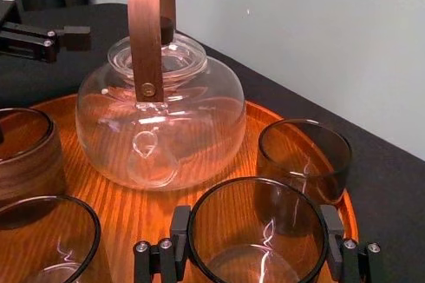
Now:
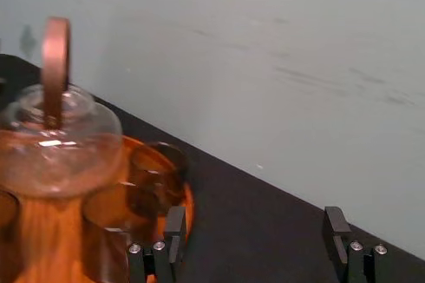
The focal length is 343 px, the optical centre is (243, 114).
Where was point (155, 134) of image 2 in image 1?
[286, 99]
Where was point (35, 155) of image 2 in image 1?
[131, 135]
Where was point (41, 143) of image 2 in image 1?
[137, 119]
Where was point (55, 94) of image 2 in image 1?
[149, 45]
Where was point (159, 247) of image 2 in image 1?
on the gripper
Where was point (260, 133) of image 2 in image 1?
out of view
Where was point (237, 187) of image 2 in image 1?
[413, 185]
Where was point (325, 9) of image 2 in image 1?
out of view
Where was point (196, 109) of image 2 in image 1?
[342, 63]
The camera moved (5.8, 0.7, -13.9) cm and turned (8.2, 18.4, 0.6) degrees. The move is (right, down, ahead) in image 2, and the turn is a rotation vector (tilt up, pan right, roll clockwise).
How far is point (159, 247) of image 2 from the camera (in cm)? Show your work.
Match in image 1: it moves with the camera, so can't triangulate
Depth ≈ 15.2 cm
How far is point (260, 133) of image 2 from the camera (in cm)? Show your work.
Match in image 1: out of view, so can't triangulate
Depth ≈ 48.3 cm
